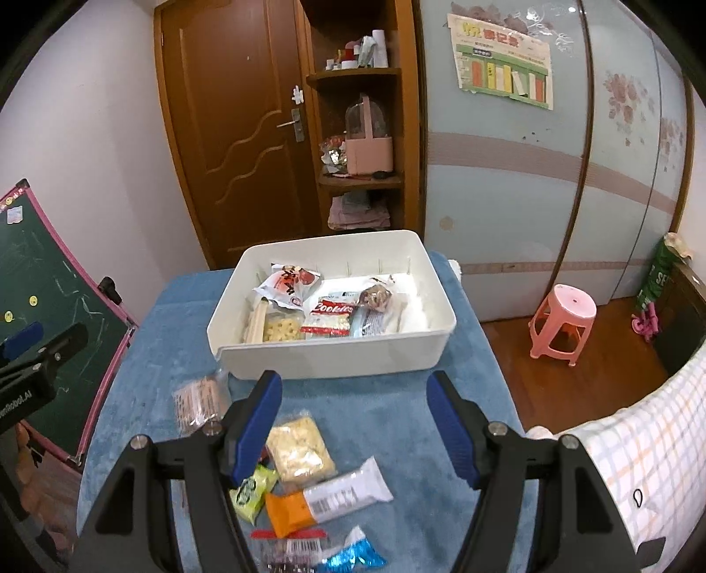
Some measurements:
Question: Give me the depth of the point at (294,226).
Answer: Looks like 1.567 m.

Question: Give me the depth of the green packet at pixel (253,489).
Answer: Looks like 0.225 m.

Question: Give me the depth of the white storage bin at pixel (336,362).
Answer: Looks like 0.319 m.

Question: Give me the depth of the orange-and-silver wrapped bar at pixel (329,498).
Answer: Looks like 0.216 m.

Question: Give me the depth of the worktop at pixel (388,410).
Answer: Looks like 0.309 m.

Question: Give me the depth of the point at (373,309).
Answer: Looks like 0.384 m.

